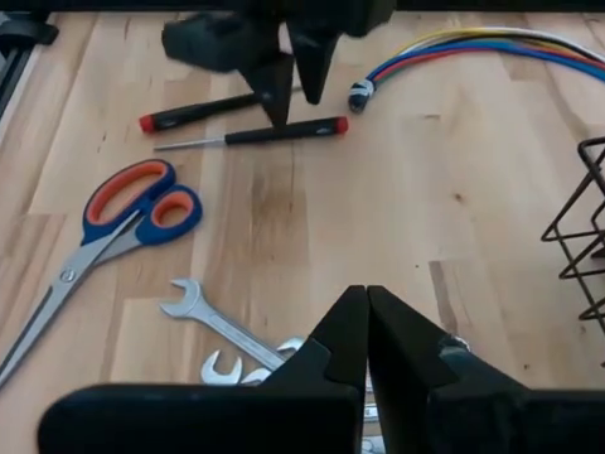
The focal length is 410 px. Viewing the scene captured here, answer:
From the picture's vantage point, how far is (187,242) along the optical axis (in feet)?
1.033

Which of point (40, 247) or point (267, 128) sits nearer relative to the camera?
point (40, 247)

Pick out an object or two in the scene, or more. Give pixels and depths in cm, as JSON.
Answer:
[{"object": "scissors", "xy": [112, 240], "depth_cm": 31.0}]

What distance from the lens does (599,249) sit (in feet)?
1.003

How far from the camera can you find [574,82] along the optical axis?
40.6 cm

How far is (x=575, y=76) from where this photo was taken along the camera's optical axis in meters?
0.410

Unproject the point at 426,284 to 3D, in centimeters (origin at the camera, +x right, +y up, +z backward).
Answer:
(9.2, -4.2, -29.4)

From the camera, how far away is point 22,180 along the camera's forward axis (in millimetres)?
347

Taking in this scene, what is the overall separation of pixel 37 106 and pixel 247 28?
0.247m

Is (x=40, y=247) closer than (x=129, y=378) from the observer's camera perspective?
No

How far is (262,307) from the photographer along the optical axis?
288mm

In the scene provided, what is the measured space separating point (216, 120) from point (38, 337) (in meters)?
0.222

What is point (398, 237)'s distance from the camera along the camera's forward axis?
315 mm

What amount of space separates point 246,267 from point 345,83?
0.717 ft

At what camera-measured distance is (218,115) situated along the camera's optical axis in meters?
0.385

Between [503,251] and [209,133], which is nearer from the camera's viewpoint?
[503,251]

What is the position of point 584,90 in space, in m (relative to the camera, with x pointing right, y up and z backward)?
(0.292, 0.142, -0.400)

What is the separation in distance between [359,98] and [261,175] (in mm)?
122
